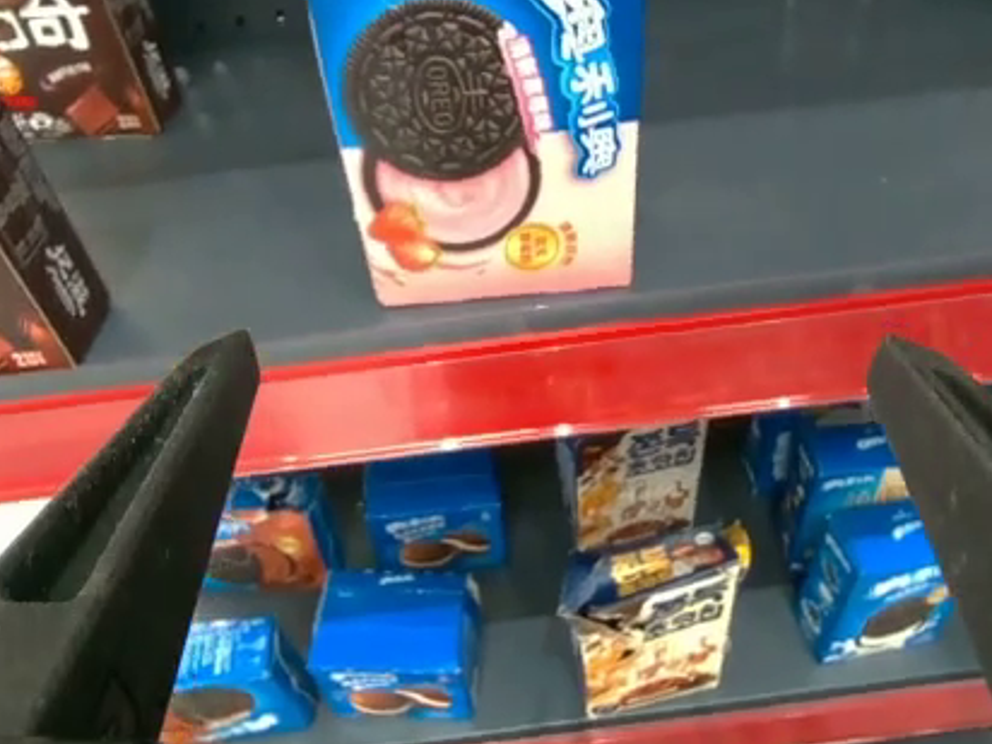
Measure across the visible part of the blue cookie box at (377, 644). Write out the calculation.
True size ≈ 11.2 cm
Edges: (314, 643), (478, 647)
Size in pixels = √((478 − 314)² + (647 − 643)²) = 164 px
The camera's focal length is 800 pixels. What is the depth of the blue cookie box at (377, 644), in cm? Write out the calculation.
Distance = focal length × true size / size in pixels = 800 × 11.2 / 164 = 54.6 cm
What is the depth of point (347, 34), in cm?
22.1
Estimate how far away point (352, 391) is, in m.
0.276
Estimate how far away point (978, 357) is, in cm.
28.6
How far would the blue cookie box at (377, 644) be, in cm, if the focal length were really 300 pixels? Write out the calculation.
Distance = focal length × true size / size in pixels = 300 × 11.2 / 164 = 20.5 cm
